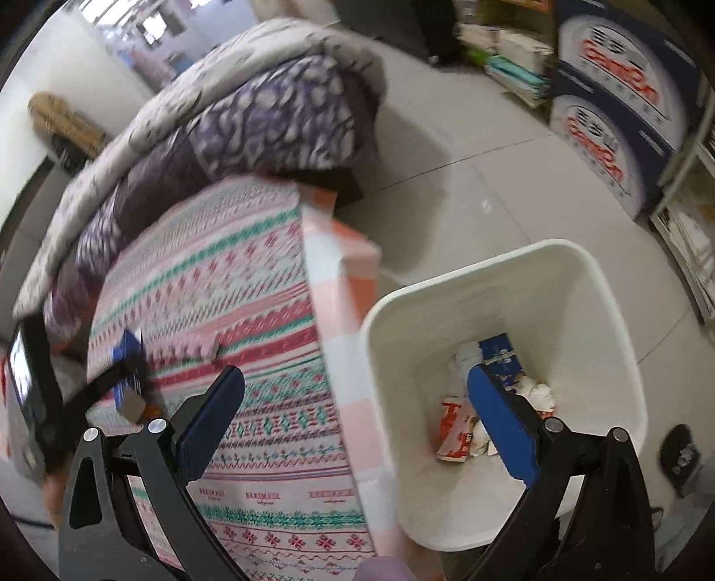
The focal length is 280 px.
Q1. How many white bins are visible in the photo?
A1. There is one white bin.

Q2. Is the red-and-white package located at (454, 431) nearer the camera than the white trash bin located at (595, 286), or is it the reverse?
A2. white trash bin

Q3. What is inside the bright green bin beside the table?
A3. The bin beside the table is white rather than green, and it contains wrappers and crumpled paper.

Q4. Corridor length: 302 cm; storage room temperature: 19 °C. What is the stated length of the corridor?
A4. 302 cm

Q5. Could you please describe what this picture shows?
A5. The picture shows a black gripper with blue pads above a cloth-covered table and a white bin containing discarded wrappers and crumpled paper, with stacked boxes on a tiled floor in the background.

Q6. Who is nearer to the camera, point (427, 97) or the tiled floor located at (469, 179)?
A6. tiled floor located at (469, 179)

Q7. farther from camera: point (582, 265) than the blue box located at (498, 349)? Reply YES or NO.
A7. NO

